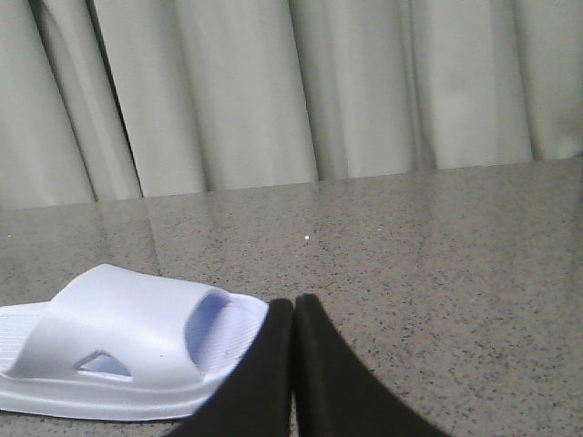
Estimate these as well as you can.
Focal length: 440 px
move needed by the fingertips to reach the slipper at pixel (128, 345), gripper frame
left 8.6 cm, then down 7.9 cm, then forward 9.8 cm

